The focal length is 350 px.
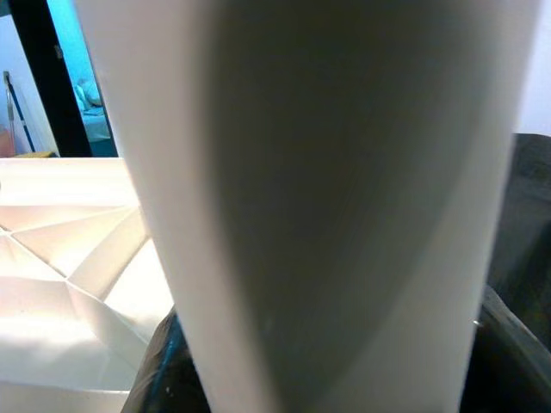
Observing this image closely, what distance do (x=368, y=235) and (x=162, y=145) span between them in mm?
32

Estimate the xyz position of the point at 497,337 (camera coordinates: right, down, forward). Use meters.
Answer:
(0.039, 0.024, 0.061)

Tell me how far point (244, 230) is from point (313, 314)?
16mm

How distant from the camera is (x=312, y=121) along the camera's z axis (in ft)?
0.136

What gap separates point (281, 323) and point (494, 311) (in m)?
0.041

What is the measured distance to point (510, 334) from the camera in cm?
6.1

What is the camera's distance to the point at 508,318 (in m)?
0.063

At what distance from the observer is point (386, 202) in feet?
0.152

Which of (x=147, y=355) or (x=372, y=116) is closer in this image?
(x=372, y=116)

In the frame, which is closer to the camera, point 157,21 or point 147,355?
point 157,21

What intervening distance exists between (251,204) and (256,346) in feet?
0.079

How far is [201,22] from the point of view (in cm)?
4.0

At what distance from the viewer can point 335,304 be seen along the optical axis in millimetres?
50

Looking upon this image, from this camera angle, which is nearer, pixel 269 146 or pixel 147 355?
pixel 269 146

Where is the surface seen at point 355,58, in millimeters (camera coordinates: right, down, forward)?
(9, -17, 40)

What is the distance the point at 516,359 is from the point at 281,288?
43 millimetres

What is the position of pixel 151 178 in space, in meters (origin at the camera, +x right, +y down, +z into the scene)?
(-0.019, -0.004, 0.053)

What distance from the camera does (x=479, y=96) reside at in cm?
4.8

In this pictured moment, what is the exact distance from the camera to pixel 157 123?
0.161 ft

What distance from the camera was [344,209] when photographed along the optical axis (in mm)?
45

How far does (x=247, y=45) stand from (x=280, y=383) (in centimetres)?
5.1
